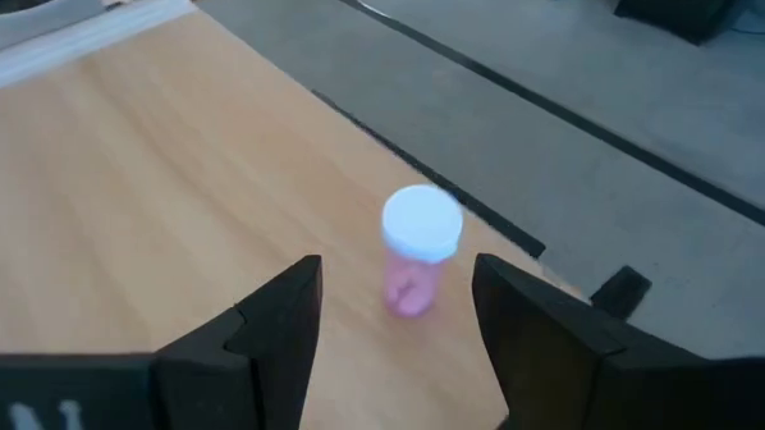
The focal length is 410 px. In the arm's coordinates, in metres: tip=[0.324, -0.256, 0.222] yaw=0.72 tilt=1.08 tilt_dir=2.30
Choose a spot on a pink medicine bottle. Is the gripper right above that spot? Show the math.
Pink medicine bottle: at (417, 260)
Spot straight below the gripper: (390, 377)
Error right in the picture ≈ 0.008 m
Error up in the picture ≈ 0.018 m
Picture right, in the arm's axes = (cos(yaw), sin(yaw)) = (cos(0.72), sin(0.72)) = (0.752, 0.659)
Picture up, in the arm's axes = (-sin(yaw), cos(yaw)) = (-0.659, 0.752)
Move = error right · picture right + error up · picture up = 0.008 · (0.752, 0.659) + 0.018 · (-0.659, 0.752) = (-0.006, 0.019) m
Goal = tip + move = (0.324, -0.256) + (-0.006, 0.019) = (0.318, -0.237) m
Length of the move = √((-0.006)² + 0.019²) = 0.01992 m
Lined up (within 0.02 m)? 0.01992 < 0.02, so yes
